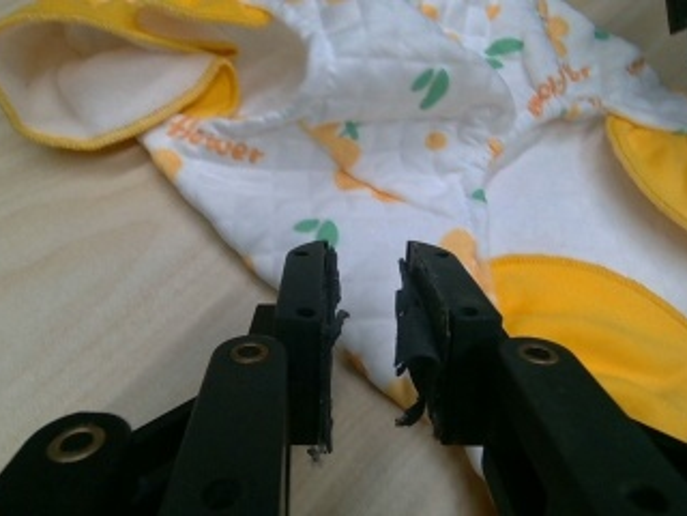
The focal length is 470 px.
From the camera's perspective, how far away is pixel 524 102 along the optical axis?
0.17 m

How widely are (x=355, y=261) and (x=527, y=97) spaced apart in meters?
0.10

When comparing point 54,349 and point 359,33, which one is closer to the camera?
point 54,349

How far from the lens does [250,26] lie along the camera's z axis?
13.8 centimetres

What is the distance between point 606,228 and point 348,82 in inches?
4.11

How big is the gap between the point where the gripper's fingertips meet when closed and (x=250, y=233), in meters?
0.04

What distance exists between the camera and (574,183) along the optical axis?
0.17 metres

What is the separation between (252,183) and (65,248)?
57 millimetres

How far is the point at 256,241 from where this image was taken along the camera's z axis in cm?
13.7

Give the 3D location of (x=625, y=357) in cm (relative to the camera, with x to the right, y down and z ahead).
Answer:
(7.4, 2.6, 12.5)

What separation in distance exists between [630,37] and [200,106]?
0.689 ft

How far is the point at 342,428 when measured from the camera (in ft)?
0.40

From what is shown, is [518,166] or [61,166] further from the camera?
[518,166]

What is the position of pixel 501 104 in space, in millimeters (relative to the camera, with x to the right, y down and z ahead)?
(55, -53, 163)

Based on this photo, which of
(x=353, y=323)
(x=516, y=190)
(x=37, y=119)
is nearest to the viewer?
(x=353, y=323)

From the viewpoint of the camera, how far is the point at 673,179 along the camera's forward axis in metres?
0.17

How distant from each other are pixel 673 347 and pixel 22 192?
0.657ft

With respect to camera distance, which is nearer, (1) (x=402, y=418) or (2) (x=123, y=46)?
(1) (x=402, y=418)

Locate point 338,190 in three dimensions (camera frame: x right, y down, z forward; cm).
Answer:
(-0.2, -2.2, 14.9)

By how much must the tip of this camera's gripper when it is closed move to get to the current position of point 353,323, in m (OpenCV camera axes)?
(-0.004, 0.008, 0.000)

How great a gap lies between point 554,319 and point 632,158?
0.261 ft

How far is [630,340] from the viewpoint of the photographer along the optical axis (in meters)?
0.13

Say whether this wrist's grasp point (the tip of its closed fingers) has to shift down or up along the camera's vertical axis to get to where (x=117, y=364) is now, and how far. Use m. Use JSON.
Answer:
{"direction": "down", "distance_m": 0.020}

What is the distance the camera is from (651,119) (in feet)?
0.61

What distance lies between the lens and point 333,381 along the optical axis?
0.12 meters

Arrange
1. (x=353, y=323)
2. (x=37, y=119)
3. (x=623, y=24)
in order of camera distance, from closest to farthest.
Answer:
(x=353, y=323), (x=37, y=119), (x=623, y=24)

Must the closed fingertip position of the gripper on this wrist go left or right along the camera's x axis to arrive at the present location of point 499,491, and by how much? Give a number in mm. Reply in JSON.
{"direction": "right", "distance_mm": 18}
